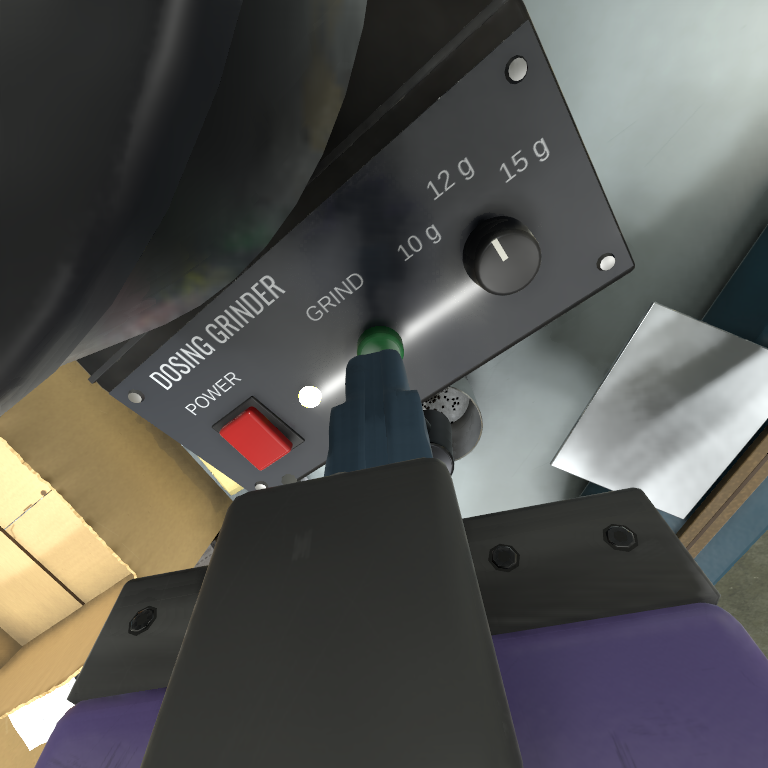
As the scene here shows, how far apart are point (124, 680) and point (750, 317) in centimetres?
32.7

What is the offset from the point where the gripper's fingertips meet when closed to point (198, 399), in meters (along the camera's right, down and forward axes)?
(-0.088, 0.008, 0.041)

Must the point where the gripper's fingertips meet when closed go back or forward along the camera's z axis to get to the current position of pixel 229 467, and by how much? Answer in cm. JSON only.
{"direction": "forward", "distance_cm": 6.6}

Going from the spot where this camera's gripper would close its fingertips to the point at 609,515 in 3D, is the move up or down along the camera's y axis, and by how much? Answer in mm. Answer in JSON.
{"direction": "down", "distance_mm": 22}

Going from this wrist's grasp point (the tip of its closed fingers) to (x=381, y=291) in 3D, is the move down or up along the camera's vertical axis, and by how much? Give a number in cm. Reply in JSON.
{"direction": "up", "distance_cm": 3.9}

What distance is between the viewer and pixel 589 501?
69 mm

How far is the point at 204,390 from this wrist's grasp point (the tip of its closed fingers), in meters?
0.093

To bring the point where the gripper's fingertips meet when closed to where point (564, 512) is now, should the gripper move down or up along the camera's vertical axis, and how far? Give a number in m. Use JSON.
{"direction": "down", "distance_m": 0.022}

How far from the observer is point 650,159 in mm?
267

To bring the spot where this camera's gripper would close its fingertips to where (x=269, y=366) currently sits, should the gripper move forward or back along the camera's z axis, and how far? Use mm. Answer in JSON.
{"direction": "forward", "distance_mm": 33}

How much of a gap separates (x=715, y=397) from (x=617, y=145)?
170mm

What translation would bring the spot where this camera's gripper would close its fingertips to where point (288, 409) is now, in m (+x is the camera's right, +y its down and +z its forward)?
(-0.046, 0.013, 0.046)

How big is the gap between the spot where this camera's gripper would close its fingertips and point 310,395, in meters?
0.051

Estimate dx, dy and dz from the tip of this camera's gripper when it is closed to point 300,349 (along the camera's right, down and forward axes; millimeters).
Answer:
(-37, -15, 28)

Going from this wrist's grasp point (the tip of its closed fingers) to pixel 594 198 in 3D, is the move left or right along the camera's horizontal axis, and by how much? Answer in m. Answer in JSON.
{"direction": "right", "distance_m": 0.082}

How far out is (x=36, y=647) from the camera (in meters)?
0.477

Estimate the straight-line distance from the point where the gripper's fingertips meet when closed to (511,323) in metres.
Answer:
0.069

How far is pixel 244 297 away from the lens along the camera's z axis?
0.172 metres

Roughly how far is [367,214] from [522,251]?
0.059 m

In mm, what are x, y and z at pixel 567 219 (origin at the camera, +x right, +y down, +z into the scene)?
(72, -64, 161)
